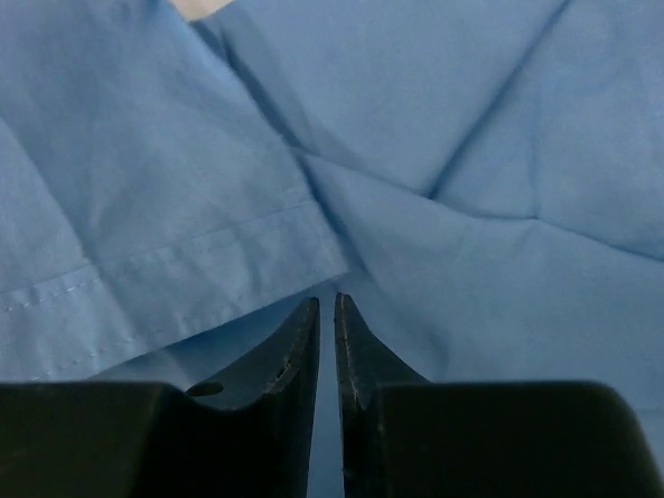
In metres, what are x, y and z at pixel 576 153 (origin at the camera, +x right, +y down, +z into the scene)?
(0.096, -0.038, 0.174)

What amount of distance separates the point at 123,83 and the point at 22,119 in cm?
4.6

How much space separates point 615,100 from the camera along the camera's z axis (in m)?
0.167

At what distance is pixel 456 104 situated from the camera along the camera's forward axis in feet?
0.628

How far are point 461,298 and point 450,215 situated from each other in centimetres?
3.7

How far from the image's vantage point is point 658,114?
0.526ft

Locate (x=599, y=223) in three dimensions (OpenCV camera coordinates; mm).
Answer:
(105, -10, 172)

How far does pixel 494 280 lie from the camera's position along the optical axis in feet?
0.627

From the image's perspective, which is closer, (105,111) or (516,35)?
(516,35)

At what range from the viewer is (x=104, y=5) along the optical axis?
0.225 m

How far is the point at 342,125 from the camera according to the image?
8.52 inches

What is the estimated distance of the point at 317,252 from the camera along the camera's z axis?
209 millimetres

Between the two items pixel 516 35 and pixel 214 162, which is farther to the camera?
pixel 214 162

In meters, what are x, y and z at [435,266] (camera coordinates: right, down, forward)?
(0.046, 0.008, 0.201)

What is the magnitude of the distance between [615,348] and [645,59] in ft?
0.357

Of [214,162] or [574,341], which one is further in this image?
[214,162]

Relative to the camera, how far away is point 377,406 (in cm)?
3.4

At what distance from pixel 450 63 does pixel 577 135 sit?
0.199 ft

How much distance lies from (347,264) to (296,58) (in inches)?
4.19

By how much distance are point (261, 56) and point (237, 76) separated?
1.6 centimetres

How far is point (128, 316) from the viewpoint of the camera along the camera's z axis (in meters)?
0.181
